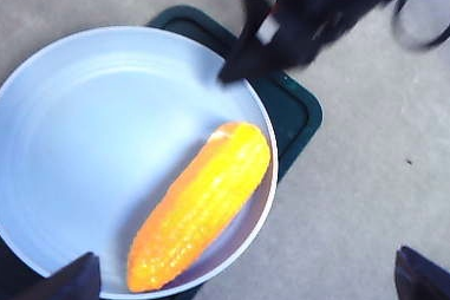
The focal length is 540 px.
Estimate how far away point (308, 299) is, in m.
0.389
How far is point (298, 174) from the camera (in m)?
0.431
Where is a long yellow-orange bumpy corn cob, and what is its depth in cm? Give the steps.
Location: (223, 175)
Endpoints: (131, 290), (259, 130)
Apparent size = √((259 - 131)² + (290 - 130)²) = 205 px
Real size ≈ 13.7 cm
Depth = focal length · real size / apparent size = 540 · 13.7 / 205 = 36.1 cm
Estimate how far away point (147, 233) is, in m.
0.345
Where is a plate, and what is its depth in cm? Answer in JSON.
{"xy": [97, 122], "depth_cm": 40.7}
